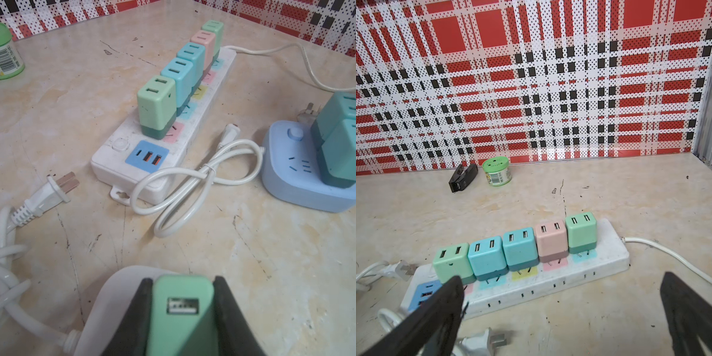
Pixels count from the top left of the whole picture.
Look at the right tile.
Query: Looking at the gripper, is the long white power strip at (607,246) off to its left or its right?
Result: right
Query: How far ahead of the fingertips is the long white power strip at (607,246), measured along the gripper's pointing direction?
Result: 14.8cm
